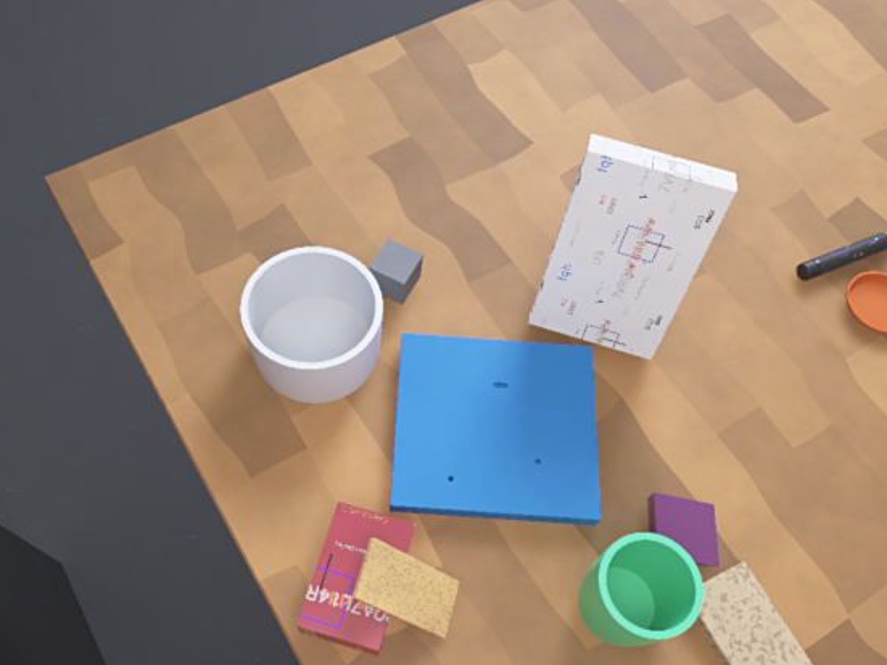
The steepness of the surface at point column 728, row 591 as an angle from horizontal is 0 degrees.
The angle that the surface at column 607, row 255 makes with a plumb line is 21 degrees.
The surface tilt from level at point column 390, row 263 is 0 degrees.
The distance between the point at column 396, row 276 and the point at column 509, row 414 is 14 centimeters.
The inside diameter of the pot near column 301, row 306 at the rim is 9 centimeters.
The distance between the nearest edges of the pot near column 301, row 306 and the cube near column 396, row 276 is 2 centimeters.
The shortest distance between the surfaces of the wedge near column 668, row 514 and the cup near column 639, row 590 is 1 centimeter.
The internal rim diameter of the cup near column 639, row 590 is 6 centimeters.
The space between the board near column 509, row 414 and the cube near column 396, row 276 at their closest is 3 centimeters.
